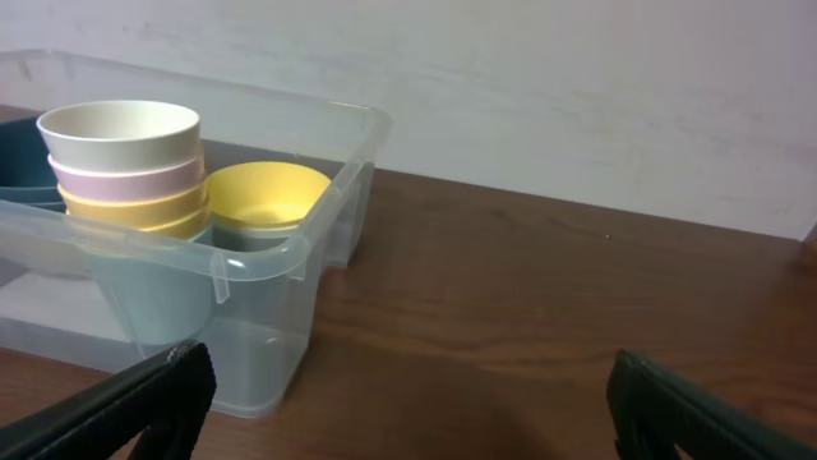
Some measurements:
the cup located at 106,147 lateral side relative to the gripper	left
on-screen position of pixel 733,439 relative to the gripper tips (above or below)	below
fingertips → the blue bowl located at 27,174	15.9 inches
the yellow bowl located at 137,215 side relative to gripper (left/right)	left
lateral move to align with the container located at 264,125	5.8 inches to the left
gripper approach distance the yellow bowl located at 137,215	4.9 inches
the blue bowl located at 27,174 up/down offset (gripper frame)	1.2 inches down
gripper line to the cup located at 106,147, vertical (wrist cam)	1.0 inches up
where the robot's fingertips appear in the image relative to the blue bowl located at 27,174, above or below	below
